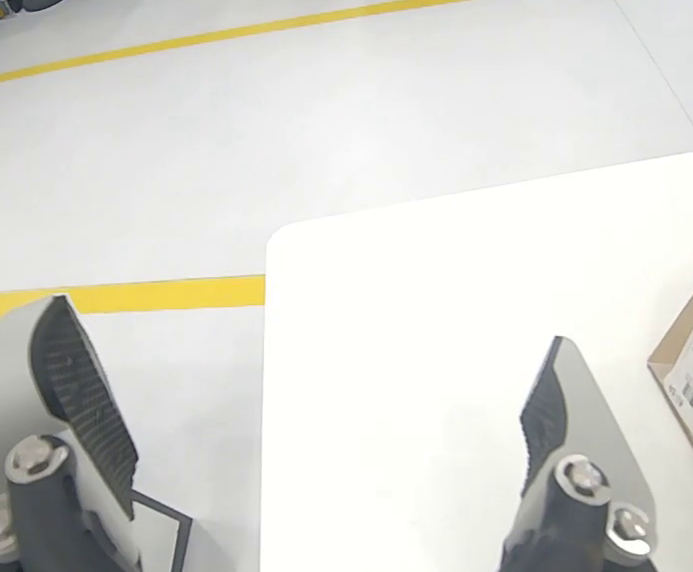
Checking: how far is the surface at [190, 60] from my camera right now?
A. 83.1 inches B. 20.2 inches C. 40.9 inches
A. 83.1 inches
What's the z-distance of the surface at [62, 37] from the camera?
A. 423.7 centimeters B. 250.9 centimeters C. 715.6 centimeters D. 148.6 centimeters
B. 250.9 centimeters
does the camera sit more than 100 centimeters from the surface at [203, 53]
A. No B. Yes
B. Yes
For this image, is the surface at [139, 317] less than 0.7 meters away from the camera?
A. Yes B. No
B. No
